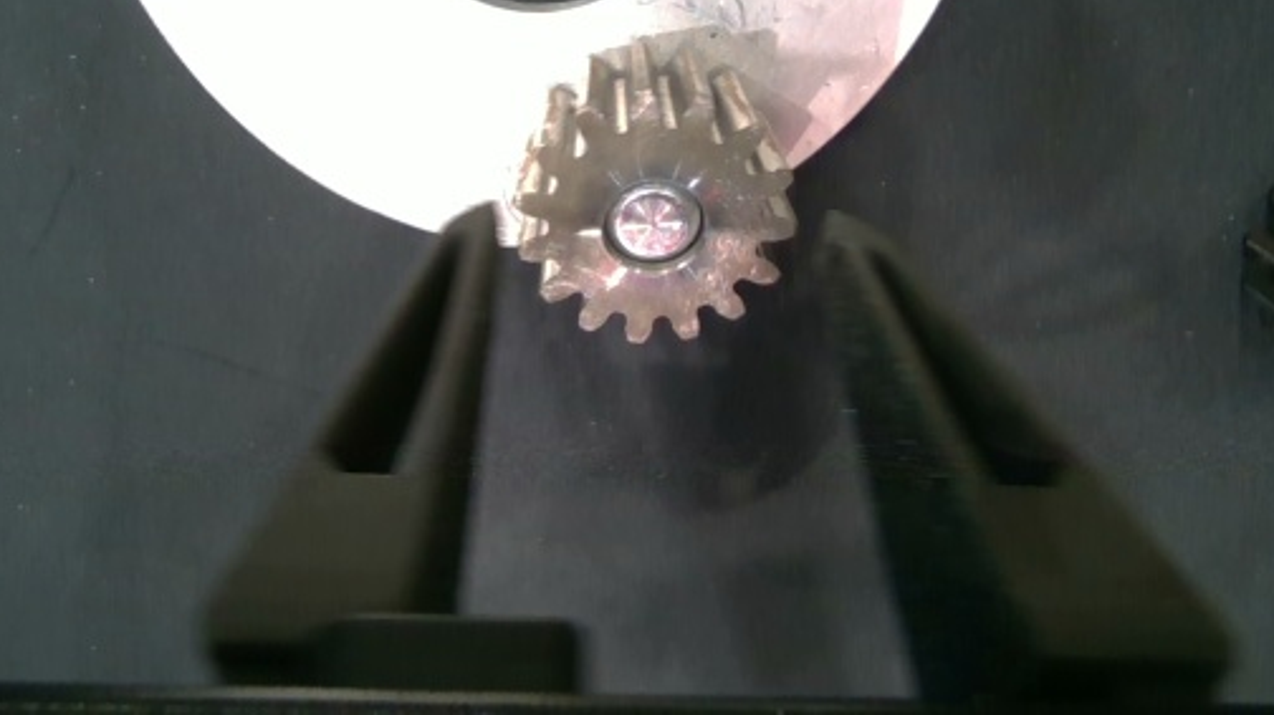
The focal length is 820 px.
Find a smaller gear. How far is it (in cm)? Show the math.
Location: (653, 221)
Edge pixels: (525, 257), (767, 136)
Size in pixels = sqrt((767 - 525)^2 + (257 - 136)^2) = 271 px
Real size ≈ 3.7 cm
Distance = focal length * real size / size in pixels = 820 * 3.7 / 271 = 11.2 cm
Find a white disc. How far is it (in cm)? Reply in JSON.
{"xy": [289, 84], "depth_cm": 14.1}
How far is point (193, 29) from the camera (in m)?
0.14
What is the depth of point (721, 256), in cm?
11.4
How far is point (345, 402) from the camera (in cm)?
8.4
